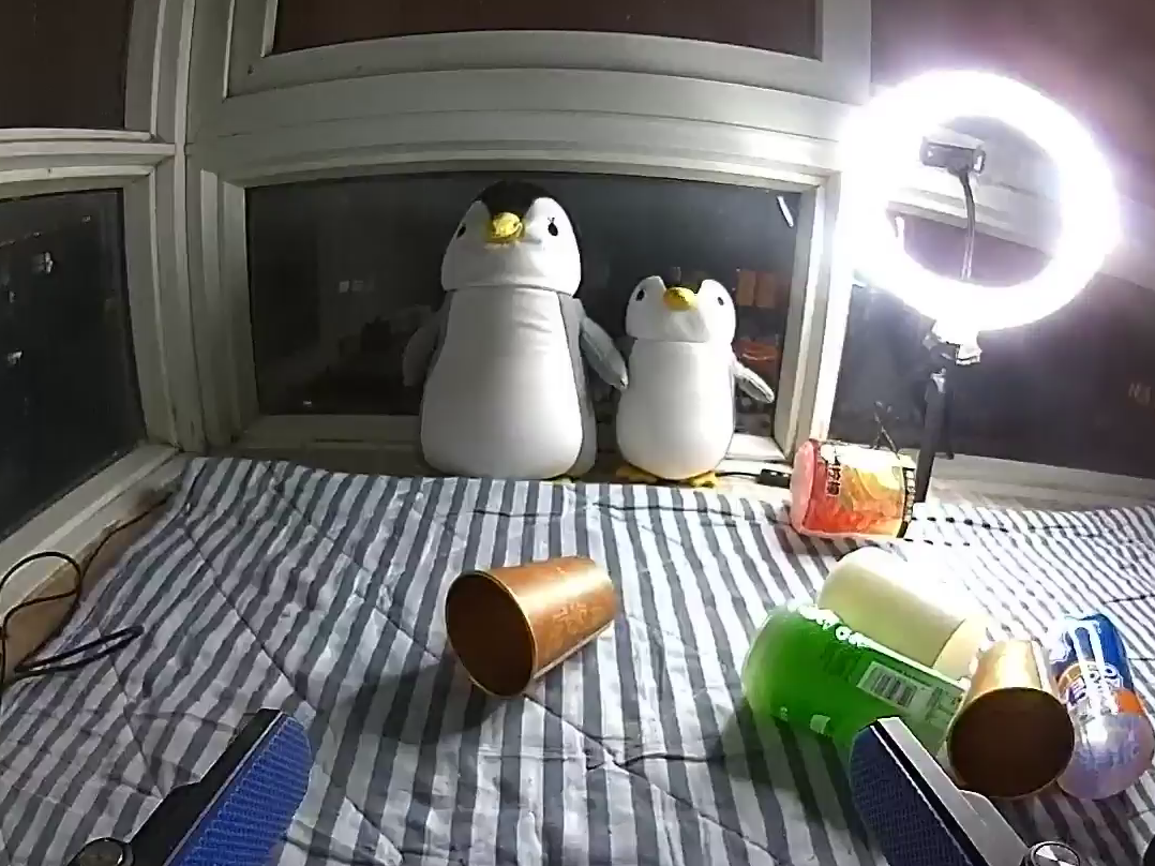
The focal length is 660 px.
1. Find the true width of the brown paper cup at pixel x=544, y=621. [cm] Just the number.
6.1
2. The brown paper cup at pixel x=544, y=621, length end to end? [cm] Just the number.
10.1
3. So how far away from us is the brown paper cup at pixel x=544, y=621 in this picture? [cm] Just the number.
35.0
